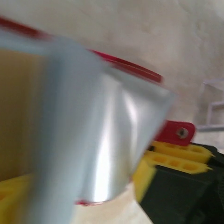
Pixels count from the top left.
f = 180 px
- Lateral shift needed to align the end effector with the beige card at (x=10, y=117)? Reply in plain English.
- With respect to the gripper tips, the lateral displacement of the beige card at (x=10, y=117) is 0.063 m left.
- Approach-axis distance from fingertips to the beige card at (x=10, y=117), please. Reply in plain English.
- Moving straight along its axis, the tool tip reaches the level of the beige card at (x=10, y=117) after 0.009 m.
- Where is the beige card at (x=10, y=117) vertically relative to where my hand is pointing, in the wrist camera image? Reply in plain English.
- The TCP, moving up or down in the tool frame to center on the beige card at (x=10, y=117), needs to go 0.031 m up.
